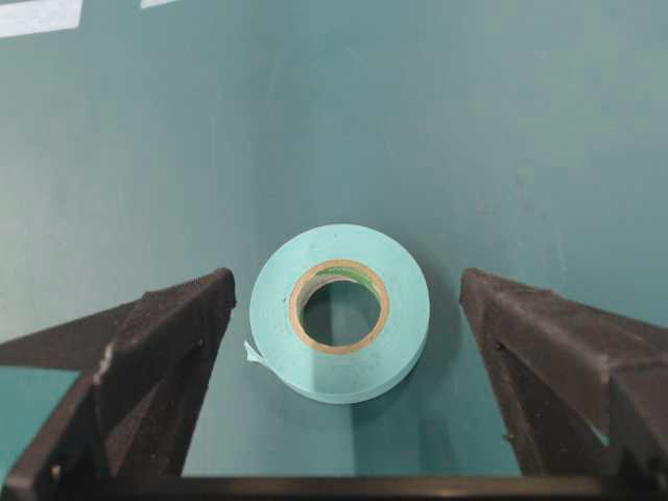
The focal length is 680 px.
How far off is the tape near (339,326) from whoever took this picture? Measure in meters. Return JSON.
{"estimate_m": 0.210}

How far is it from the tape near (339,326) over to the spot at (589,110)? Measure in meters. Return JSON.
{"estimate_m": 0.113}

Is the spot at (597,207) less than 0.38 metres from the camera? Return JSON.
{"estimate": true}

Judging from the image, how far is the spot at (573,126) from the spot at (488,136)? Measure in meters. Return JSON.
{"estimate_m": 0.028}

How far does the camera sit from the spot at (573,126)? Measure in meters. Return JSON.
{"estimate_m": 0.229}

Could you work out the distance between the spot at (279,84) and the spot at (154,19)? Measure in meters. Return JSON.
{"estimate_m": 0.063}

